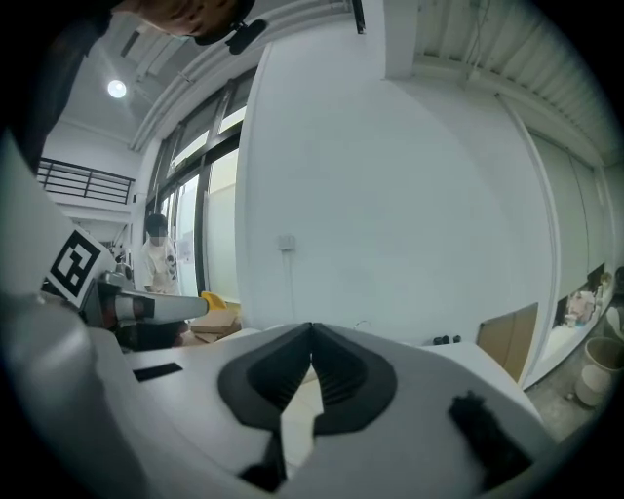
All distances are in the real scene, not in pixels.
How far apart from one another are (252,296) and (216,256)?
2.911 feet

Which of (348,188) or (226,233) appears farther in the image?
(226,233)

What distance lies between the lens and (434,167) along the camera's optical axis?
22.69 inches

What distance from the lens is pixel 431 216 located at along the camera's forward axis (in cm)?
59.3

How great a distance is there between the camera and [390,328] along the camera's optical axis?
0.64 m

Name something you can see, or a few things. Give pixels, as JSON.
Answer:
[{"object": "person", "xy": [157, 258]}]

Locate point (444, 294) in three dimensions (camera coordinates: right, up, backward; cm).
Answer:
(64.5, -21.5, -56.7)

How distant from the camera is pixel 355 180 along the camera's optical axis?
0.71 metres

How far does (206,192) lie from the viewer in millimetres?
1512

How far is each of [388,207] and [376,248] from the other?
0.693 feet

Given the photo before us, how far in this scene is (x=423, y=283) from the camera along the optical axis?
60.3 centimetres

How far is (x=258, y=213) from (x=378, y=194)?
70.3 cm

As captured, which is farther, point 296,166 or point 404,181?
point 296,166

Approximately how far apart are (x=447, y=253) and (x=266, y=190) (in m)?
1.07

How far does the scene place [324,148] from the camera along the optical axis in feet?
2.48

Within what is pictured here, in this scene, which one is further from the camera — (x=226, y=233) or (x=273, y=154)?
(x=226, y=233)

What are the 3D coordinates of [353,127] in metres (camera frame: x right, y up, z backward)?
(0.236, 0.736, -0.700)

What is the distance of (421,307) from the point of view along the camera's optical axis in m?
0.60
